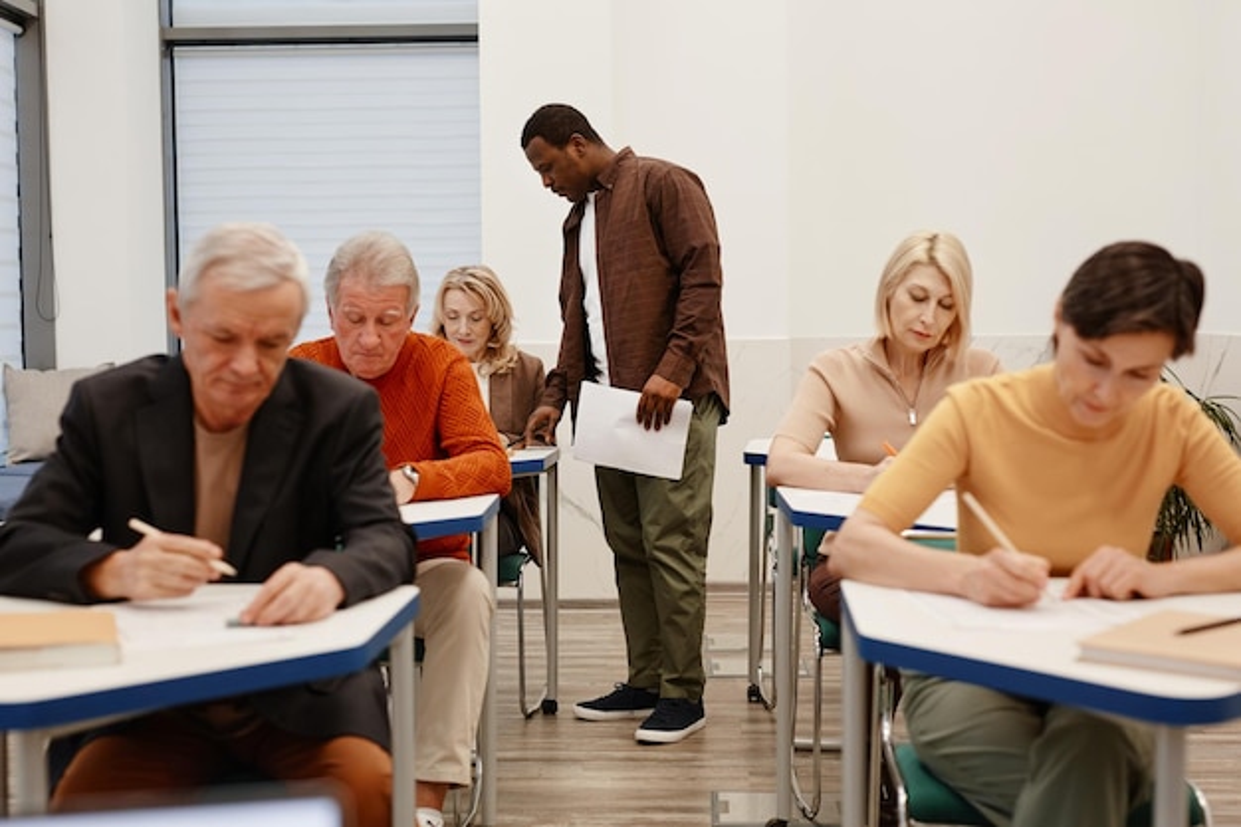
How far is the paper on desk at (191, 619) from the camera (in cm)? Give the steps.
Edge pixels: (122, 644), (291, 628)
Physical size ≈ 21.9 cm
Apparent size = √((291 − 122)² + (644 − 628)²) = 170 px
Focal length ≈ 1410 px
Distance = focal length × physical size ÷ apparent size = 1410 × 21.9 ÷ 170 = 181.6 cm
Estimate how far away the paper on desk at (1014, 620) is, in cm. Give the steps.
Edge pixels: (915, 602), (1150, 608)
Physical size ≈ 31.8 cm
Apparent size = √((1150 − 915)² + (608 − 602)²) = 235 px
Distance = focal length × physical size ÷ apparent size = 1410 × 31.8 ÷ 235 = 190.8 cm
